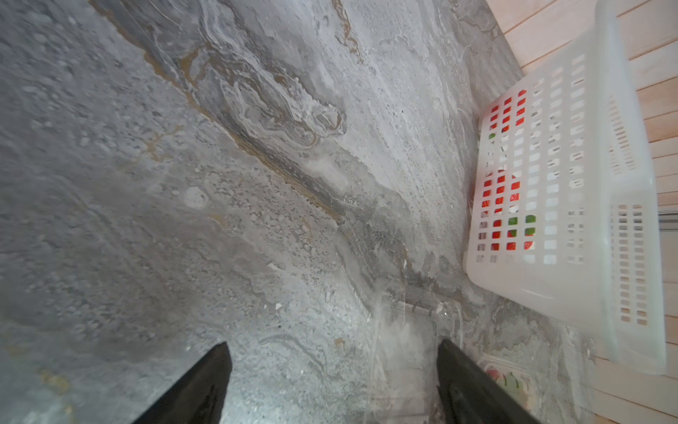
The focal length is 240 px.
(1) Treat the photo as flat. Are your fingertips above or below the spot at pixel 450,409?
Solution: above
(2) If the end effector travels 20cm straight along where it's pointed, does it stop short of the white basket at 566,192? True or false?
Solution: false
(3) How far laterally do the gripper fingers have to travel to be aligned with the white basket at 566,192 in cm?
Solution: 17.3 to the right
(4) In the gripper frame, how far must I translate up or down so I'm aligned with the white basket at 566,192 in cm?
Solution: 2.4 up
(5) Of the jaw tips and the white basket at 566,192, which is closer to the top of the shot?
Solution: the white basket at 566,192
